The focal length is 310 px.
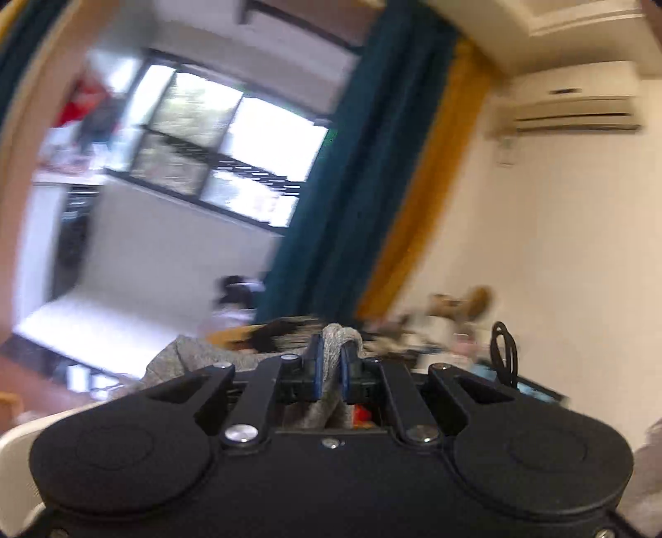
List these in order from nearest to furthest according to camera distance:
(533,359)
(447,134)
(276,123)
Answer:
(533,359)
(447,134)
(276,123)

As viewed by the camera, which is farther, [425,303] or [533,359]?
[425,303]

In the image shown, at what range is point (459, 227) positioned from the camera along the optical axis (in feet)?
4.86

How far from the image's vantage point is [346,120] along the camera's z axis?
1097 millimetres

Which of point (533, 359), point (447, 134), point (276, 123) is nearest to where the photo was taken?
point (533, 359)

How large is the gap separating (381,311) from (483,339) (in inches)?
18.82

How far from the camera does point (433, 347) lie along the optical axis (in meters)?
1.25

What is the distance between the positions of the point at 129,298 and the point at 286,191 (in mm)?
1464

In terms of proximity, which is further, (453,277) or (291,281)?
(453,277)

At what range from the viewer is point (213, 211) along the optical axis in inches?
82.84

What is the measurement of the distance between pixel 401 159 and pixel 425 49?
586 mm

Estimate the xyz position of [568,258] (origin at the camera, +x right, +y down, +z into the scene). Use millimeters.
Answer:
(965, -63, 999)

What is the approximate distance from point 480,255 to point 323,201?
0.82m

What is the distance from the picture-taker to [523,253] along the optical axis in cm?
119.7

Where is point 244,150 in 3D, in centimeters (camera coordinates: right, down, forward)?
(-61.2, -86.9, 201.8)

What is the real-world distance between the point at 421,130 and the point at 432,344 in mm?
926

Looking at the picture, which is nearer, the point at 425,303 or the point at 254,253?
the point at 425,303

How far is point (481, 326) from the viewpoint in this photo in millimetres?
1176

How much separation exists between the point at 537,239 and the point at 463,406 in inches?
55.20

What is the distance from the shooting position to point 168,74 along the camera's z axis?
5.493ft

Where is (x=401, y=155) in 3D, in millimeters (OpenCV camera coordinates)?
(293, -496, 1229)

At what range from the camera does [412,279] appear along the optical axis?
57.70 inches

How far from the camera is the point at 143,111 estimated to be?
1.71 m
